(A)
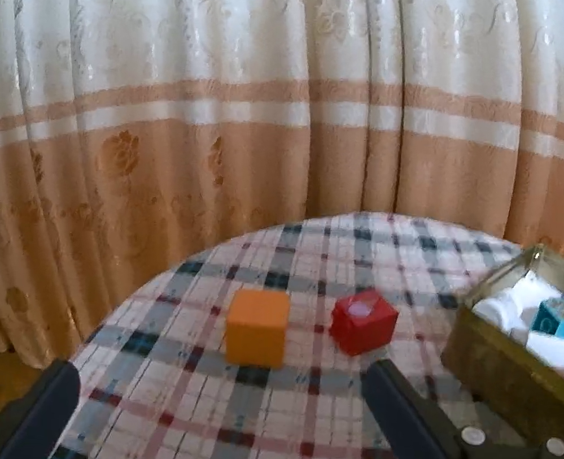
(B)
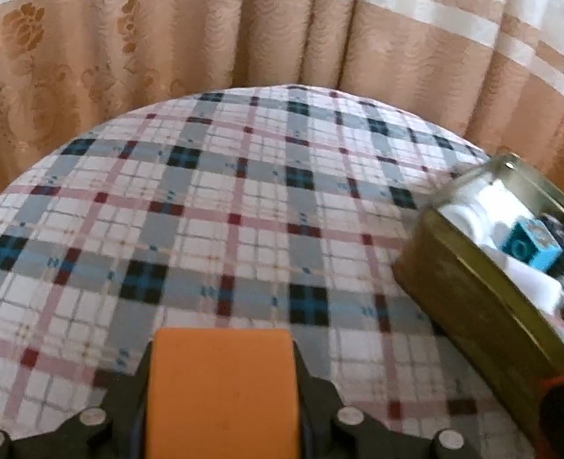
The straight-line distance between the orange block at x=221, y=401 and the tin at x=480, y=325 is 5.6 inches.
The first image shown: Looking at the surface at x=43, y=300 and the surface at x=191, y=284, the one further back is the surface at x=43, y=300.
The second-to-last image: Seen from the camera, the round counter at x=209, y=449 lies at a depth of 6.2 inches.
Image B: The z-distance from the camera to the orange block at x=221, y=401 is 3.0 inches.
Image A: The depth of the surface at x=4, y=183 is 23.2 inches.
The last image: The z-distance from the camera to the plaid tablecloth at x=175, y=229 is 7.4 inches.
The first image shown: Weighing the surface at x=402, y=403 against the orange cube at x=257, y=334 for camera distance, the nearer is the surface at x=402, y=403.
